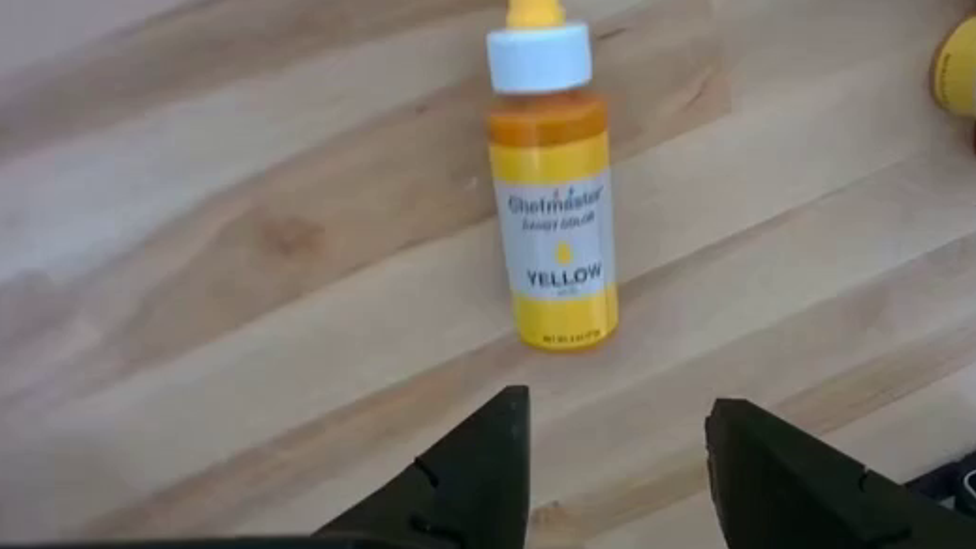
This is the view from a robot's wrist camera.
Sighting down the gripper, is the yellow bottle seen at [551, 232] within 5 cm of that line?
1) No 2) Yes
-> 2)
how much further does the gripper need to advance to be level with the yellow bottle
1) 7.1 cm 2) 4.0 cm
-> 1)
